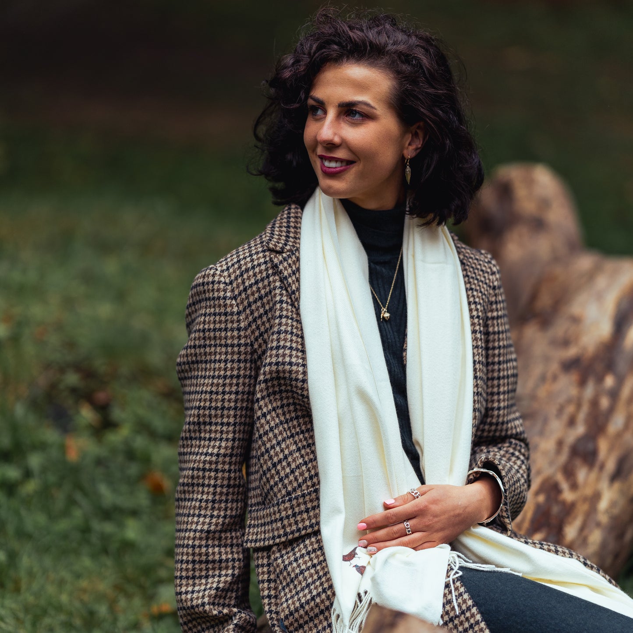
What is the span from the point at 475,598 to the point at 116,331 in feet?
10.1

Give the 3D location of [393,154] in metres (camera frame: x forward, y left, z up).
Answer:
(2.22, -0.22, 0.46)

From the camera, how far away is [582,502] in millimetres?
3023

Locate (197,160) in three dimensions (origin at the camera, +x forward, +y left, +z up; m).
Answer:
(9.87, 1.51, 1.99)

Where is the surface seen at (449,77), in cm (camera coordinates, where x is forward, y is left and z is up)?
(228, -39, 70)

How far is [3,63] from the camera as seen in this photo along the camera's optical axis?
40.9 ft

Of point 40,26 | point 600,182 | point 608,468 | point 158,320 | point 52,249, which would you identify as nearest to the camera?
point 608,468

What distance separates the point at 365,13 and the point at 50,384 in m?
2.75

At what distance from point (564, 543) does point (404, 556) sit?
115 cm

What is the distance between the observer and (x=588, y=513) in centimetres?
300

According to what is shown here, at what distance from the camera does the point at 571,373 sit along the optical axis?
3520mm

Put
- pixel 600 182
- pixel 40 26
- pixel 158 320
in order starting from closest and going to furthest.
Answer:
pixel 158 320 → pixel 600 182 → pixel 40 26

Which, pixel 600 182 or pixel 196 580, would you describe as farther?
pixel 600 182

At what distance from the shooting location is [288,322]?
2.13 m

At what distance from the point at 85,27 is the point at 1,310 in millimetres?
10753

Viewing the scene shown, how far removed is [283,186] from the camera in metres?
2.48

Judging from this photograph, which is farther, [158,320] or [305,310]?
[158,320]

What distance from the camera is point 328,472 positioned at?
2.05 metres

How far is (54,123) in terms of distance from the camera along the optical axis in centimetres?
1062

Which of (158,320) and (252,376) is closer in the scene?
(252,376)

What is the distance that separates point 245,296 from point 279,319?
118mm

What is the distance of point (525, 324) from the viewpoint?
4055mm

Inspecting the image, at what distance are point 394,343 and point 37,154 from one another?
816cm
